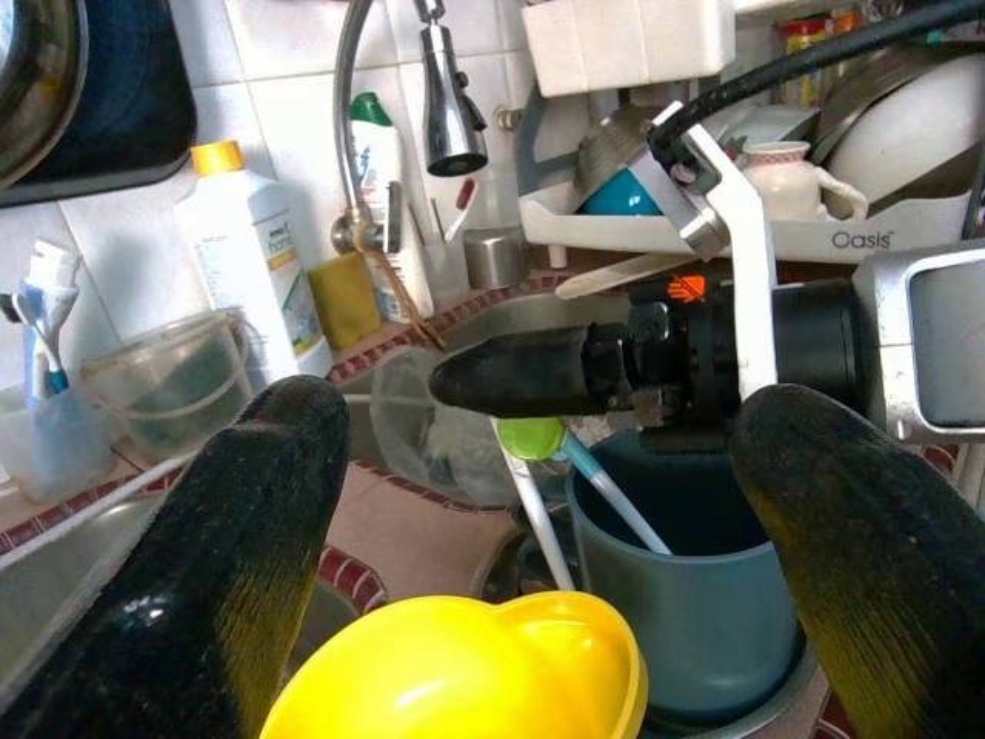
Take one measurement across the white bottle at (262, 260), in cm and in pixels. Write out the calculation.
Real size ~ 8.3 cm
Opposite edges: (201, 277), (296, 252)
Size in the image = sqrt((296 - 201)**2 + (277 - 252)**2) = 98 px
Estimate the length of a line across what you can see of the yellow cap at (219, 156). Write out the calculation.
Real size ~ 3.9 cm
Opposite edges: (192, 162), (241, 153)
Size in the image = sqrt((241 - 192)**2 + (162 - 153)**2) = 50 px
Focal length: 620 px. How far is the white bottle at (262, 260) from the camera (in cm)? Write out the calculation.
Distance = focal length * real size / size in the image = 620 * 8.3 / 98 = 52.5 cm
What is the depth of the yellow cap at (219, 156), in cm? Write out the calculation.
Distance = focal length * real size / size in the image = 620 * 3.9 / 50 = 48.4 cm
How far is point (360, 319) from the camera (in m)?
0.686
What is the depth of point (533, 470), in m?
0.255
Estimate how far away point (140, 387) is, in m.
0.457
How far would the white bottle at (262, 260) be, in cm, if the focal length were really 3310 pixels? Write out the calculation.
Distance = focal length * real size / size in the image = 3310 * 8.3 / 98 = 280.3 cm
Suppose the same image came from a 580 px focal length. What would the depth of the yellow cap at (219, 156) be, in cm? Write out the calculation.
Distance = focal length * real size / size in the image = 580 * 3.9 / 50 = 45.2 cm
